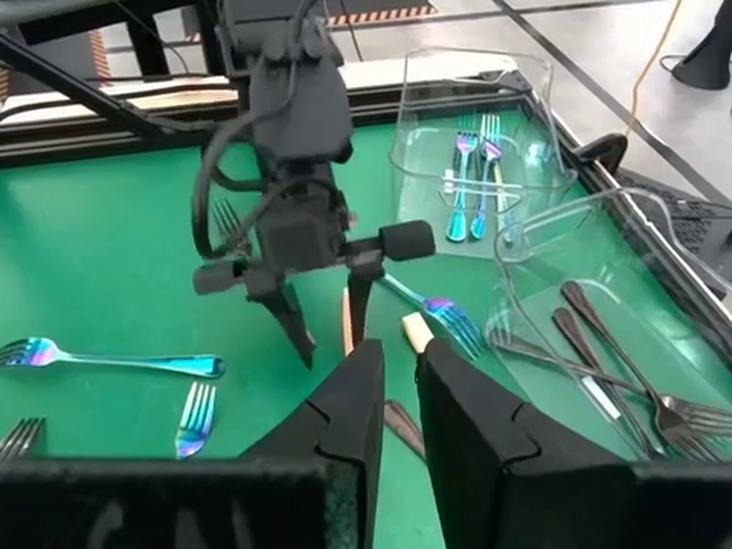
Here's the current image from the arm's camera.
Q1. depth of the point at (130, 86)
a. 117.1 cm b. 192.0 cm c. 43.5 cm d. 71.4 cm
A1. d. 71.4 cm

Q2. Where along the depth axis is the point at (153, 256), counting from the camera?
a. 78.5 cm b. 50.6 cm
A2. b. 50.6 cm

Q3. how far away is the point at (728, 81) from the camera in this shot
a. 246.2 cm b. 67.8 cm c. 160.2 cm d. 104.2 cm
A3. a. 246.2 cm

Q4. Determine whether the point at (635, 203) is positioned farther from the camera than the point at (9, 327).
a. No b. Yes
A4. b. Yes

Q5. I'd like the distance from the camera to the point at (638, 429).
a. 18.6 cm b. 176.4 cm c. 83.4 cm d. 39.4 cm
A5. d. 39.4 cm

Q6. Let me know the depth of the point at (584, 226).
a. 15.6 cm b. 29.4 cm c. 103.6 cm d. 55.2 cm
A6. d. 55.2 cm

